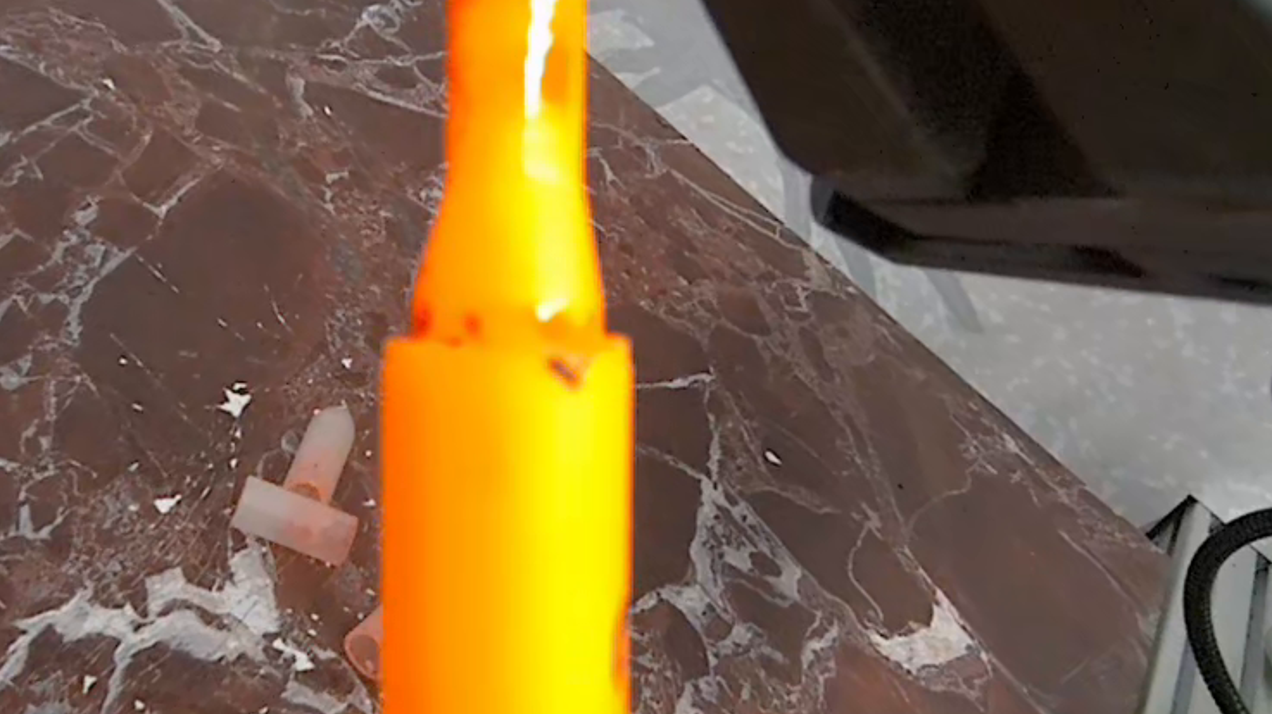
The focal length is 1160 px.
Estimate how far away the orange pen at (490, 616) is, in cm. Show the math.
Real size: about 1.4 cm
Edges: (382, 616), (626, 617)
Size in the image = sqrt((626 - 382)^2 + (617 - 616)^2) = 244 px
Depth = focal length * real size / size in the image = 1160 * 1.4 / 244 = 6.7 cm
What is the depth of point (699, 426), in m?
0.502
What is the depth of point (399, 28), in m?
0.635
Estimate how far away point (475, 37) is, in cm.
6.7
